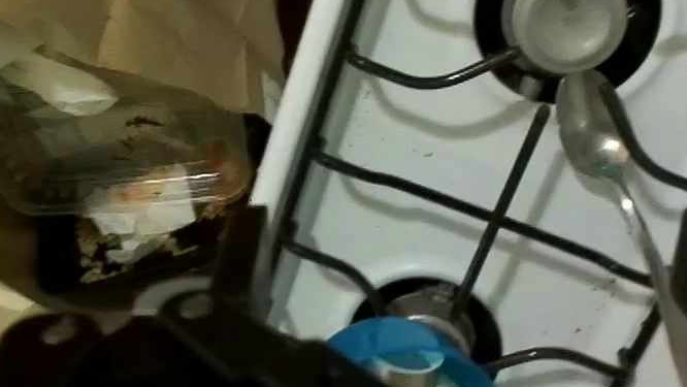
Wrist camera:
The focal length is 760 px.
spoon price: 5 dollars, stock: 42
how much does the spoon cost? the spoon costs 5 dollars.
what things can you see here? there's a stove with dark grates and burners, a spoon, a round blue thing, a clear plastic container, some brown paper and part of a dark gripper.
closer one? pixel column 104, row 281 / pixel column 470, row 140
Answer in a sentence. In the comparison between pixel column 104, row 281 and pixel column 470, row 140, the closer to the camera is pixel column 470, row 140.
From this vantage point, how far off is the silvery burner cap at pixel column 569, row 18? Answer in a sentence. The estimated depth of the silvery burner cap at pixel column 569, row 18 from the camera is 0.410 metres.
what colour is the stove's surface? the stove's surface is white.
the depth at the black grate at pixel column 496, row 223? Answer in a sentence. The distance from the camera to the black grate at pixel column 496, row 223 comes out to 0.425 metres.
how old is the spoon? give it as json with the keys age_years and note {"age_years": null, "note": "can't tell the spoon's age from a photo"}
